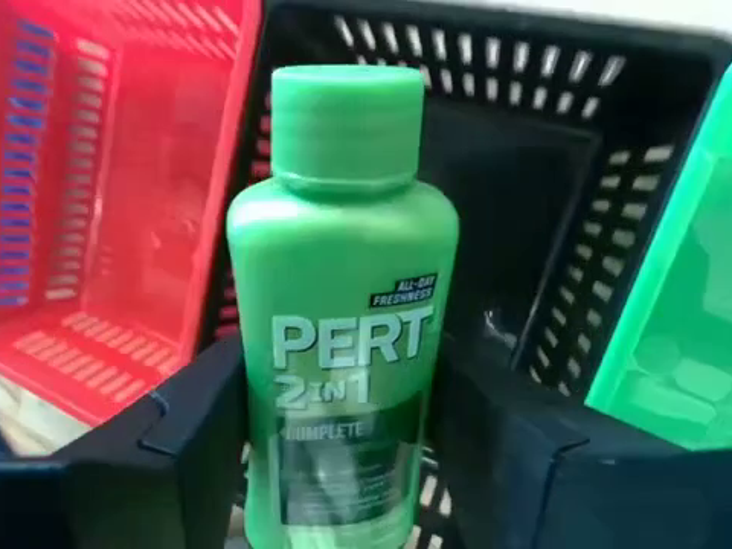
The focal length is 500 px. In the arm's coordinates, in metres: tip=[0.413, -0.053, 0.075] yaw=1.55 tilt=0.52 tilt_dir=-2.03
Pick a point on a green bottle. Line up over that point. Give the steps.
Green bottle: pixel (340, 290)
Where the gripper would land: (342, 357)
Error right in the image: about 0.012 m
Error up in the image: about 0.021 m
Image right, in the arm's axes = (cos(yaw), sin(yaw)) = (cos(1.55), sin(1.55)) = (0.021, 1.000)
Image up, in the arm's axes = (-sin(yaw), cos(yaw)) = (-1.000, 0.021)
Move = error right * image right + error up * image up = 0.012 * (0.021, 1.000) + 0.021 * (-1.000, 0.021) = (-0.021, 0.012) m
Goal = tip + move = (0.413, -0.053) + (-0.021, 0.012) = (0.392, -0.041) m
Length of the move = sqrt((-0.021)^2 + 0.012^2) = 0.024 m
Already lined up (within 0.02 m)? 0.024 >= 0.02, so no
